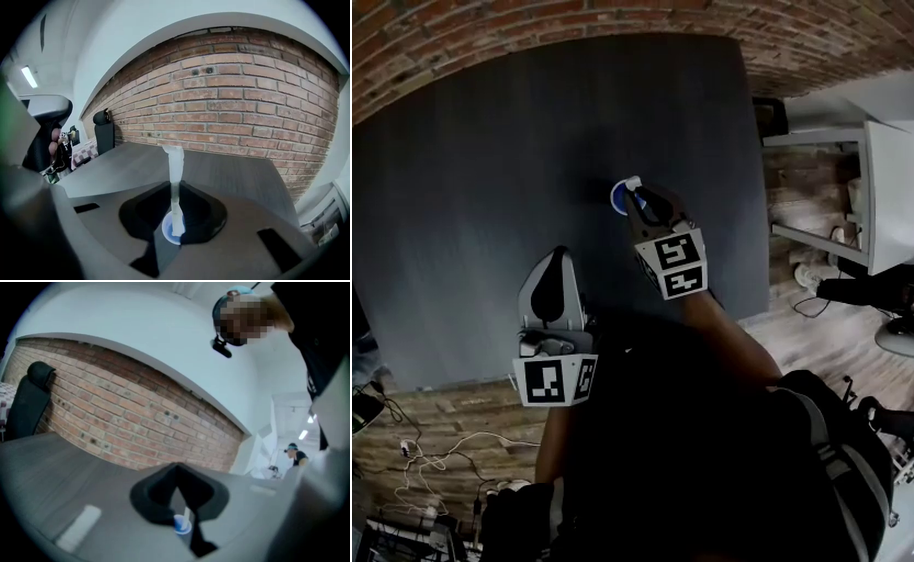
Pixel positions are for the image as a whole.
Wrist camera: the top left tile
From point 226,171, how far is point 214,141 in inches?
6.62

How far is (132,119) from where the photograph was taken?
25.54 inches

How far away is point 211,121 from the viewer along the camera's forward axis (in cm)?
39.1

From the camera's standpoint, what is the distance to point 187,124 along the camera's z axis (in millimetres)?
456

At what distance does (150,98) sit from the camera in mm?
499

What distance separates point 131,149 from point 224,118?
2.173 ft

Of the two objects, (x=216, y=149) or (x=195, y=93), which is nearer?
(x=195, y=93)

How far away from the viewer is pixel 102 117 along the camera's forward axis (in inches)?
27.43

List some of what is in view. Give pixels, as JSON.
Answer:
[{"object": "straw", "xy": [176, 164]}]

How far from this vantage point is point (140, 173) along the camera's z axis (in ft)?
1.197

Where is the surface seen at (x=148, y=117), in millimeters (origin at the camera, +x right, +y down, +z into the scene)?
(-188, -163, 562)

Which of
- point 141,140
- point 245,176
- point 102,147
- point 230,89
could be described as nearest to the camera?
point 245,176

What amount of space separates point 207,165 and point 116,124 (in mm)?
975

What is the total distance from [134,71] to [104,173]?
70.3 cm

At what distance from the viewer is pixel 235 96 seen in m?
0.297

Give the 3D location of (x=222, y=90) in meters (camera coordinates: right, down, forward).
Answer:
(0.218, -0.227, 0.313)

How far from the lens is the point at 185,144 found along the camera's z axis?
0.512 meters

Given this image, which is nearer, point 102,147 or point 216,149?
point 216,149
